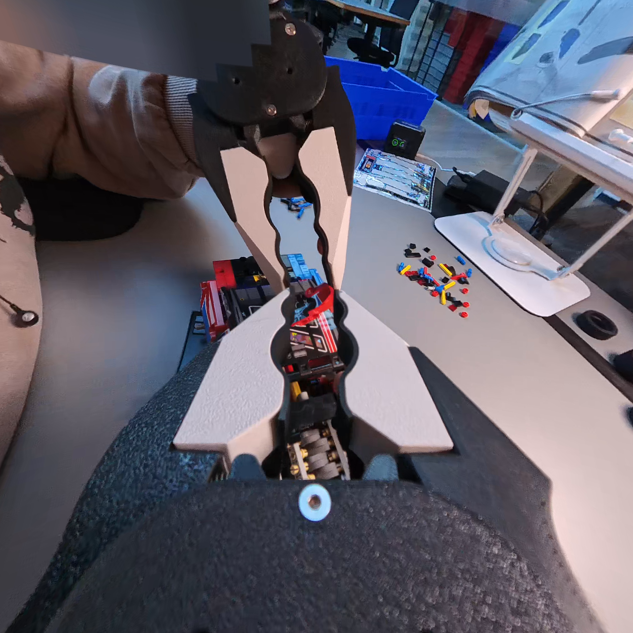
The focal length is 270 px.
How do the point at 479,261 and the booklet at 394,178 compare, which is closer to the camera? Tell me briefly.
I'd say the point at 479,261.
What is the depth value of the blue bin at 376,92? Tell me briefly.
The depth is 22.0 inches.
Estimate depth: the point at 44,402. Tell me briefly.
Roughly 7.8 inches.
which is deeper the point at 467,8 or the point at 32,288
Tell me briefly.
The point at 467,8 is deeper.
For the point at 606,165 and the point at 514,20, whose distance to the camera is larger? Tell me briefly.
The point at 514,20 sits farther back.
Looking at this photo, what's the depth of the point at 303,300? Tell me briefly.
The point at 303,300 sits about 7.1 inches away.
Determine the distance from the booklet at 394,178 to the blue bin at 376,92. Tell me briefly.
Roughly 7.7 inches.
